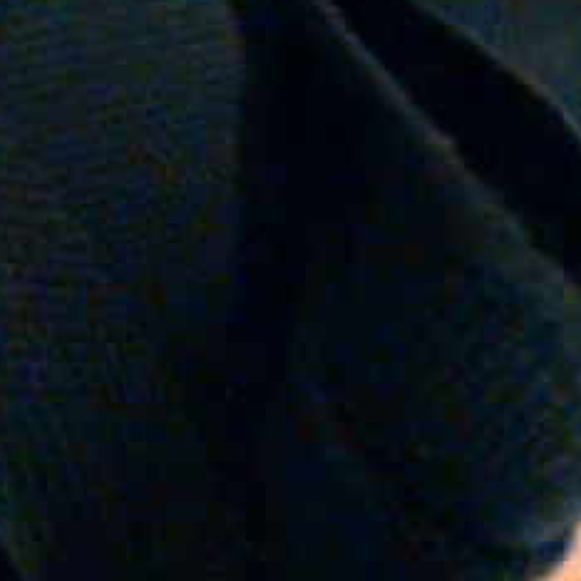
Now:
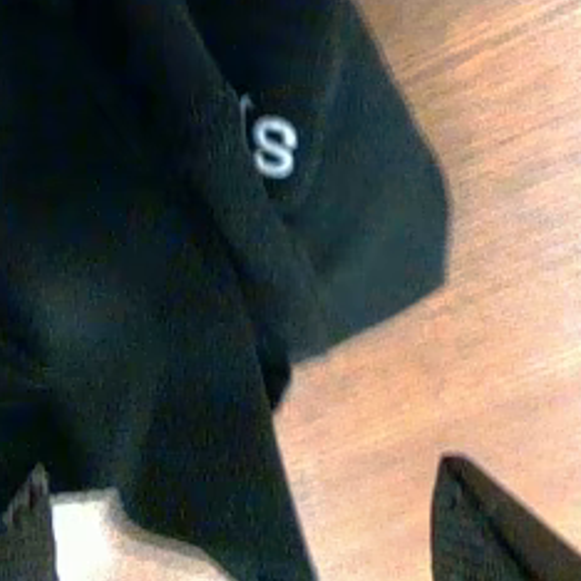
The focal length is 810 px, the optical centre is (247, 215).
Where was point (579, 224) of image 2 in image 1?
out of view
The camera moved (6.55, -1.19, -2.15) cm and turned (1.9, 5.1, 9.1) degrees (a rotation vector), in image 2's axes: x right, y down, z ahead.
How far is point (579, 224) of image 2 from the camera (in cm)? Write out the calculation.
In image 1: out of view, so can't triangulate
Depth ≈ 21.9 cm
